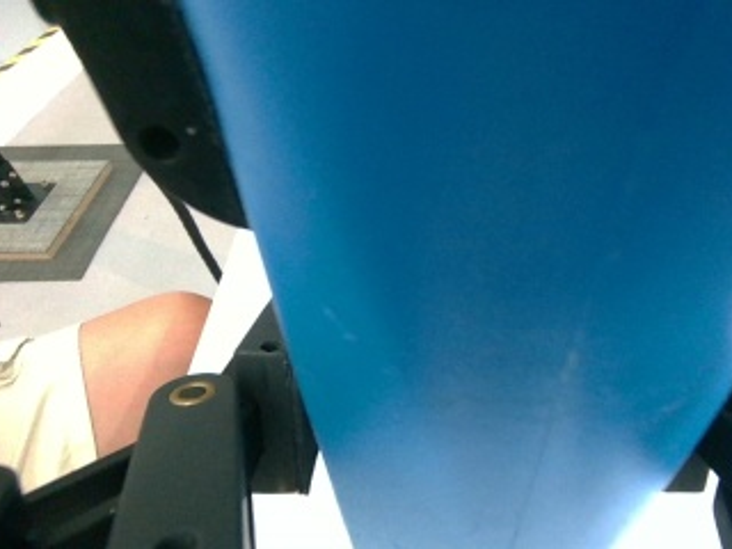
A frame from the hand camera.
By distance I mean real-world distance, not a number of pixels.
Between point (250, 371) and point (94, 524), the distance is 3 centimeters.
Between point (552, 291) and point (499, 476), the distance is 3 centimeters.
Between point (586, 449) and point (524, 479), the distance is 1 centimeter.
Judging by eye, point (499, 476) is 6 centimeters from the camera.
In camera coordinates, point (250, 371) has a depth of 8 centimeters.
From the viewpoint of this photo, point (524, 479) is 6 centimeters away.
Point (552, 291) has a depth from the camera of 4 centimeters.
